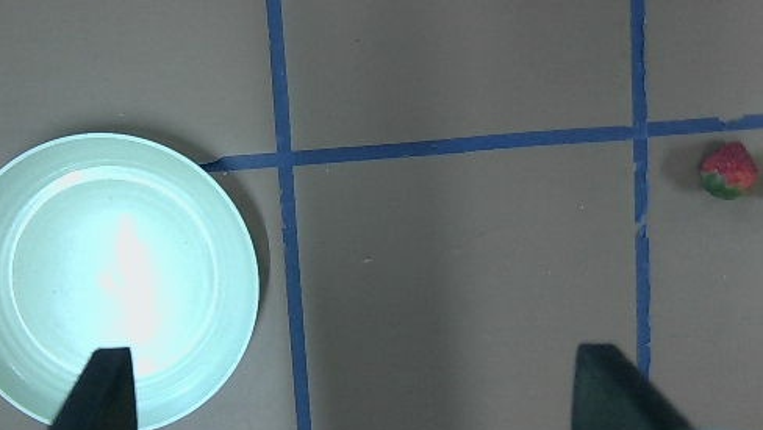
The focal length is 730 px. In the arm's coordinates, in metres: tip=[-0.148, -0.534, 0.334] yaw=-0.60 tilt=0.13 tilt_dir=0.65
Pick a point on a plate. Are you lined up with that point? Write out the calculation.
Plate: pixel (102, 241)
Going straight down, the gripper lands at: (309, 201)
Offset right in the picture ≈ -0.138 m
Offset up in the picture ≈ -0.024 m
Picture right, in the arm's axes = (cos(yaw), sin(yaw)) = (cos(-0.60), sin(-0.60)) = (0.825, -0.565)
Picture up, in the arm's axes = (-sin(yaw), cos(yaw)) = (0.565, 0.825)
Move = offset right × picture right + offset up × picture up = -0.138 × (0.825, -0.565) + (-0.024) × (0.565, 0.825) = (-0.127, 0.058) m
Goal = tip + move = (-0.148, -0.534) + (-0.127, 0.058) = (-0.275, -0.476) m
Distance to move = √((-0.127)² + 0.058²) = 0.140 m
Lined up (within 0.02 m)? 0.140 ≥ 0.02, so no
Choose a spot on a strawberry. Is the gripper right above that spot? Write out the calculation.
Strawberry: pixel (727, 171)
Going straight down, the gripper lands at: (309, 201)
Offset right in the picture ≈ 0.268 m
Offset up in the picture ≈ 0.017 m
Picture right, in the arm's axes = (cos(yaw), sin(yaw)) = (cos(-0.60), sin(-0.60)) = (0.825, -0.565)
Picture up, in the arm's axes = (-sin(yaw), cos(yaw)) = (0.565, 0.825)
Move = offset right × picture right + offset up × picture up = 0.268 × (0.825, -0.565) + 0.017 × (0.565, 0.825) = (0.231, -0.137) m
Goal = tip + move = (-0.148, -0.534) + (0.231, -0.137) = (0.083, -0.671) m
Distance to move = √(0.231² + (-0.137)²) = 0.269 m
Lined up (within 0.02 m)? 0.269 ≥ 0.02, so no
